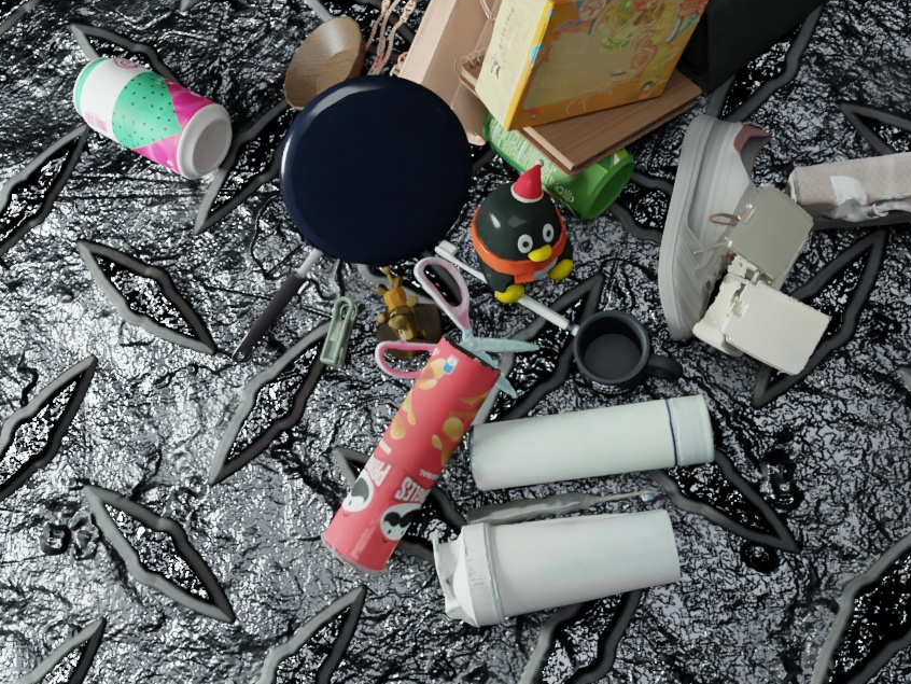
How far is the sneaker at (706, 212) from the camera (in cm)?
96.4
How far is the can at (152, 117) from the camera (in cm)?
110.3
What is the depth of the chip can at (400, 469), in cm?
96.0
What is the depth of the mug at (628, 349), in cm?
96.1
